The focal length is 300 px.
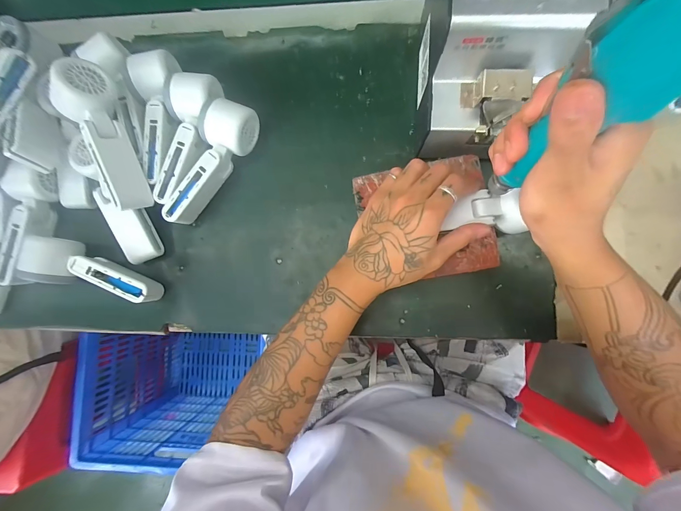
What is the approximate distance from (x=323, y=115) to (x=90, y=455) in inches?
37.46

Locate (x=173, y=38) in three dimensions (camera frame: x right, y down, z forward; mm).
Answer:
(-223, -291, 405)

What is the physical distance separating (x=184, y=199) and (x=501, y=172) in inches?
13.30

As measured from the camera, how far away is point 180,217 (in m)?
0.368

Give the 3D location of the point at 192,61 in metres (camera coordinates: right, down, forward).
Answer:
(-0.195, -0.256, 0.399)

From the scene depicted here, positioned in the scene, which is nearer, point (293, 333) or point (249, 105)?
point (293, 333)

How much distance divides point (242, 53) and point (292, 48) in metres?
0.067

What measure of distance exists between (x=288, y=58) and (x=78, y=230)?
363 mm

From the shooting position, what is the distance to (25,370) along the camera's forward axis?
624mm

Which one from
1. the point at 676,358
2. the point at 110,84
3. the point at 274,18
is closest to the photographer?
the point at 676,358

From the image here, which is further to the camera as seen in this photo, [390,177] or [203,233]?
[203,233]

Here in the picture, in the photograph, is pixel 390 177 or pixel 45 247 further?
pixel 45 247

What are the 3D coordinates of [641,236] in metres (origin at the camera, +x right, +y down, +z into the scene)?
(0.357, -0.023, 0.359)

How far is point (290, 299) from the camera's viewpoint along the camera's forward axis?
0.381 metres

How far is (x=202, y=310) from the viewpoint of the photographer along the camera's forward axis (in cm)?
38.7

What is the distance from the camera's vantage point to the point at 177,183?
36.9cm

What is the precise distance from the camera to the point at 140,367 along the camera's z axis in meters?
0.912

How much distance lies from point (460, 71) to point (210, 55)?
1.048ft

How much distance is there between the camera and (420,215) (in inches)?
10.76

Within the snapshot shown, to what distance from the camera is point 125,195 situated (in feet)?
1.148

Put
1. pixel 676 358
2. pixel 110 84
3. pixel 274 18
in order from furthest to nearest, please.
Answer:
1. pixel 274 18
2. pixel 110 84
3. pixel 676 358

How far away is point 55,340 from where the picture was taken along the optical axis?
700mm

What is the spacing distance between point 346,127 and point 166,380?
109.2cm
